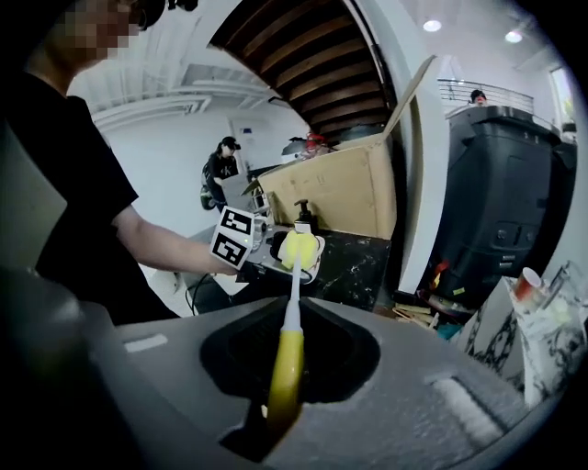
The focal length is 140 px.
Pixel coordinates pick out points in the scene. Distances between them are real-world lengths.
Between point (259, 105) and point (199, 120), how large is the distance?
4.701 ft

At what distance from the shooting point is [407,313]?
57.7 centimetres

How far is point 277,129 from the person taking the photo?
2.89 meters

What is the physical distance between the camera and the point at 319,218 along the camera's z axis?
1.722ft

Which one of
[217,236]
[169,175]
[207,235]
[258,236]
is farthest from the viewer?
[169,175]

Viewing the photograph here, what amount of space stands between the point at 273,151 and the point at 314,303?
3550mm

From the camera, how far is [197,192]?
6.654 ft

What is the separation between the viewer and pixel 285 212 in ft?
2.08

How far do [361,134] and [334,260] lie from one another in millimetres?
1239

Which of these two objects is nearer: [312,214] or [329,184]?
[329,184]

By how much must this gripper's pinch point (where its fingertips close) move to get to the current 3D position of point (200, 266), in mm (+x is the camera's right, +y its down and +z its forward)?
(-184, 22, 141)

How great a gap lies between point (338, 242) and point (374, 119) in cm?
216.8

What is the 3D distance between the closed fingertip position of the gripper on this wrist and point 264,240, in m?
0.17

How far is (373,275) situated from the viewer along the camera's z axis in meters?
0.29

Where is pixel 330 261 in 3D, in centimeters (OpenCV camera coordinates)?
(10.0, 8.6, 37.2)

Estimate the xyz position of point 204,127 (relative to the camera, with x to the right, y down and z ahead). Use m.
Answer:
(-1.574, -1.812, 1.839)

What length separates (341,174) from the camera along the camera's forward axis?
37.0 cm

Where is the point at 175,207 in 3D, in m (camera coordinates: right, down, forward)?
(-1.897, -0.371, 1.790)

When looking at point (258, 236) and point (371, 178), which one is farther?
point (371, 178)

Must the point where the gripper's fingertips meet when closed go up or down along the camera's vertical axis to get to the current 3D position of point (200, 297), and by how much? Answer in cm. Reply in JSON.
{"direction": "down", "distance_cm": 12.8}

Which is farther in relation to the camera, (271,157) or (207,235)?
(271,157)

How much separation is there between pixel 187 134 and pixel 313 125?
82.82 inches

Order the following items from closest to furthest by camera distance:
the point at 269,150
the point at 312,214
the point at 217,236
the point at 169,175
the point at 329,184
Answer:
1. the point at 217,236
2. the point at 329,184
3. the point at 312,214
4. the point at 169,175
5. the point at 269,150

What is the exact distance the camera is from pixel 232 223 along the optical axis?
0.22m

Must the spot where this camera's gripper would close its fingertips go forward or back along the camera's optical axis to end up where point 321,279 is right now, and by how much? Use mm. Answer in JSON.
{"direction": "forward", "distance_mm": 214}

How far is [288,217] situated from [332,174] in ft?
1.00

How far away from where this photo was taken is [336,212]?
46.1 centimetres
